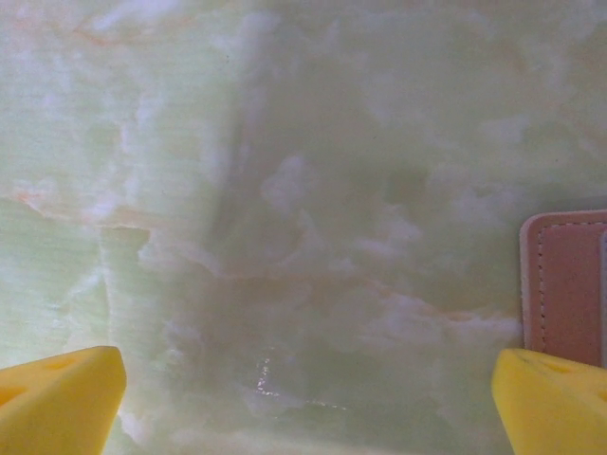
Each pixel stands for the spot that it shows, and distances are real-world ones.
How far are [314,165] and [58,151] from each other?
76 millimetres

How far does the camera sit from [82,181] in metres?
0.108

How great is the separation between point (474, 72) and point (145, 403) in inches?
5.04

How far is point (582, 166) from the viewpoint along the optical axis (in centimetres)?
8.8

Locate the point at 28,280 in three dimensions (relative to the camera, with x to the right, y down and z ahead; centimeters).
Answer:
(-8.4, 1.6, 11.3)

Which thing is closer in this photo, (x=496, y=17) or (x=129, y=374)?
(x=496, y=17)

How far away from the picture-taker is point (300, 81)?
3.79 inches

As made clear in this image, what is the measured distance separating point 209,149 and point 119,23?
0.044m

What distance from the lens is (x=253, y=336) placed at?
103mm

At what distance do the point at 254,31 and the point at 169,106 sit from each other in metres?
0.031

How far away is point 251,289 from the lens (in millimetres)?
102

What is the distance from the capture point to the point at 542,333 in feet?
0.301

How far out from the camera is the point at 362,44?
0.093 m

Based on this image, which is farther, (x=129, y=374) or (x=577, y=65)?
(x=129, y=374)

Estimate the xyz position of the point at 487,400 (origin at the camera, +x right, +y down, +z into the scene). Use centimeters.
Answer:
(4.8, 4.5, 9.5)

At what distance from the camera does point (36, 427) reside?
6.5 cm
